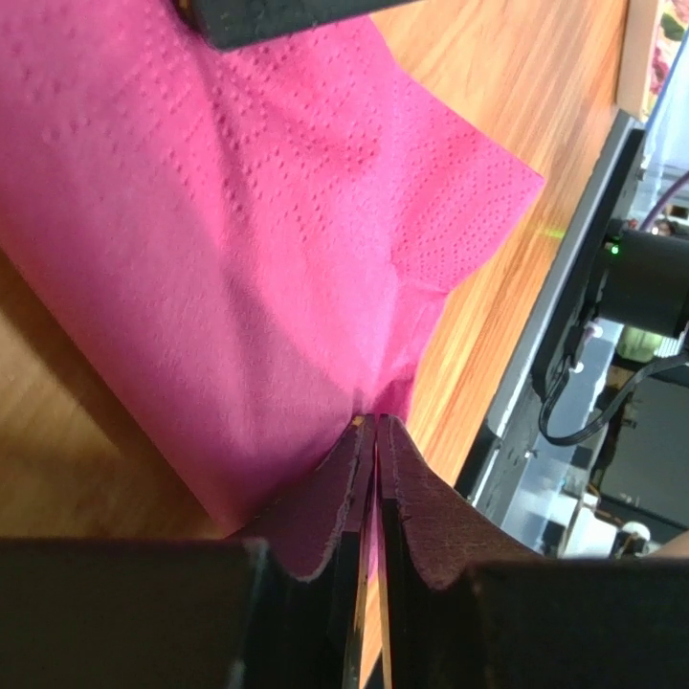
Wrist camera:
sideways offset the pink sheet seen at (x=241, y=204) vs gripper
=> 1.9 centimeters to the left
